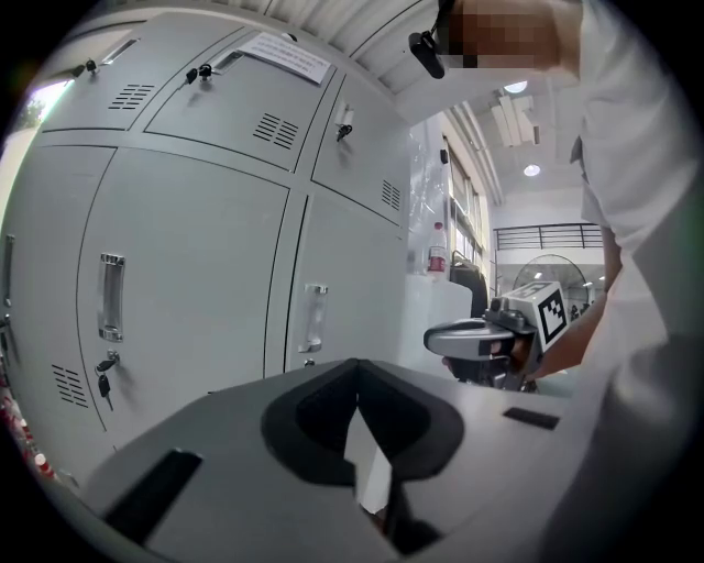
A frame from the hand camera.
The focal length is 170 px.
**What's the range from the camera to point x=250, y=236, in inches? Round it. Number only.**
8

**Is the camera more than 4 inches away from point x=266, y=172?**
Yes.

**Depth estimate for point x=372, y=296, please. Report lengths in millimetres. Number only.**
357

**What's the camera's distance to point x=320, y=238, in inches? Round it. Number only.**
11

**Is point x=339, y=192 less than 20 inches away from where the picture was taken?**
Yes.

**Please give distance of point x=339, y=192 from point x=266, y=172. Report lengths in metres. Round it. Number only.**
0.14

